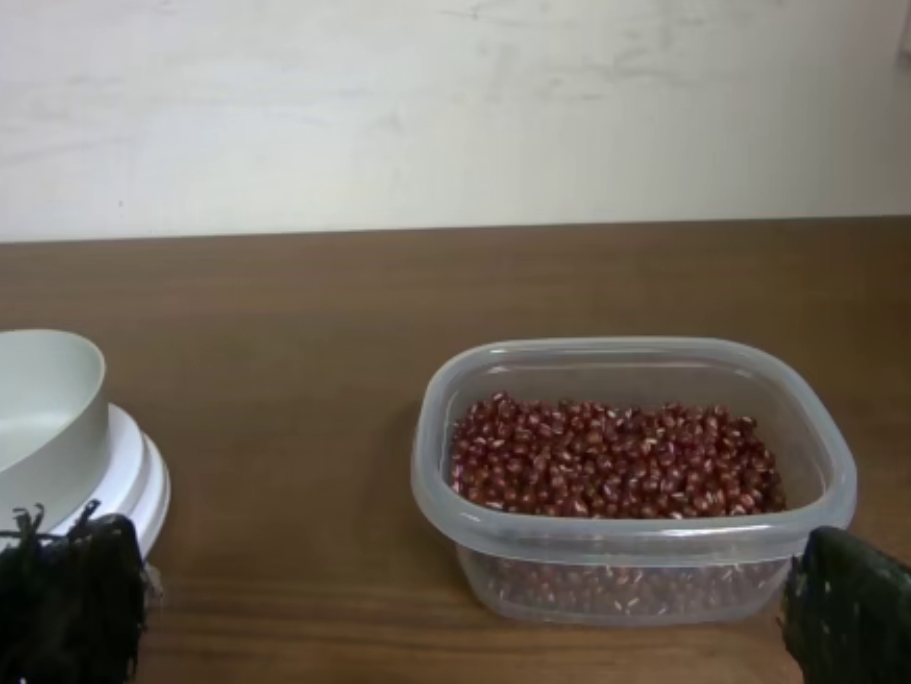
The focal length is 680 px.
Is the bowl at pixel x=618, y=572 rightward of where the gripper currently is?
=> Yes.
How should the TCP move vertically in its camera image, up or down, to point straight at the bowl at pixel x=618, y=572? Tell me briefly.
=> Down.
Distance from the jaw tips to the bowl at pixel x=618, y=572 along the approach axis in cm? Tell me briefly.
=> Something like 10.4 centimetres.
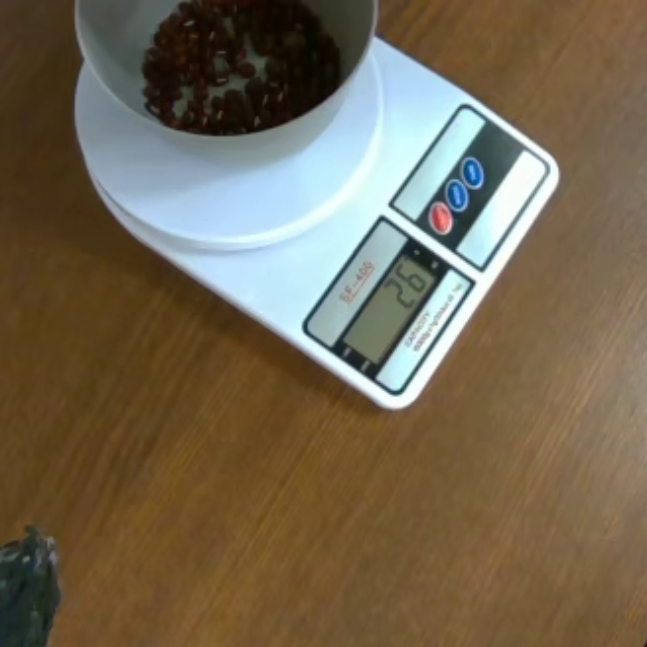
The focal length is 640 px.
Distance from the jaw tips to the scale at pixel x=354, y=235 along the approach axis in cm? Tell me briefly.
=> Something like 22.5 centimetres.
